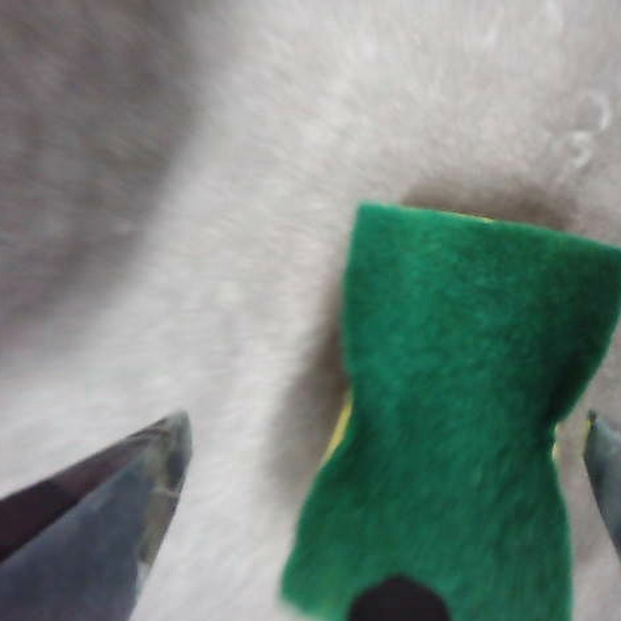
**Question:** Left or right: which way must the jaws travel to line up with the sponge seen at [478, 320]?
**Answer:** right

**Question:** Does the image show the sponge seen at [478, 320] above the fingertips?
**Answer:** yes

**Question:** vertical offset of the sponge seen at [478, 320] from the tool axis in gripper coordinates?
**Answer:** 2.3 cm up

